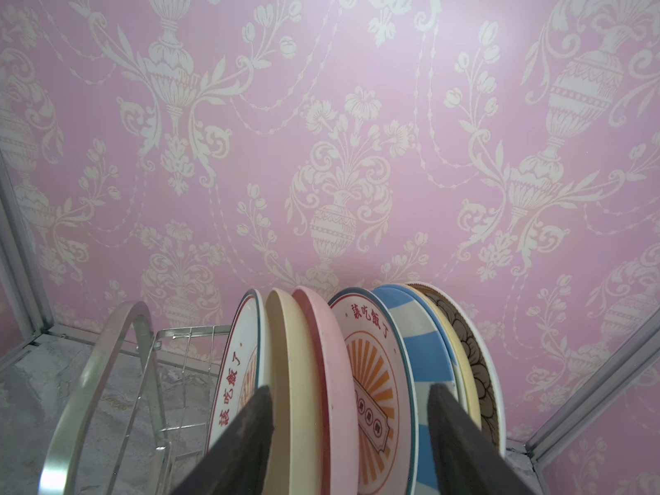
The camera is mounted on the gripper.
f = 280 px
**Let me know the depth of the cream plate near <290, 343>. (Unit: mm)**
182 mm or so.

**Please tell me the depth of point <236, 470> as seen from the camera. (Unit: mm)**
It's roughly 69 mm from the lens.

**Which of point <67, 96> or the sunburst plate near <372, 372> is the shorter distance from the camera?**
The sunburst plate near <372, 372> sits closer.

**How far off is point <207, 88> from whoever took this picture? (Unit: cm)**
41.6 cm from the camera.

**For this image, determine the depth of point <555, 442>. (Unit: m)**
That's 0.618 m.

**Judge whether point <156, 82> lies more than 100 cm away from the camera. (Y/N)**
N

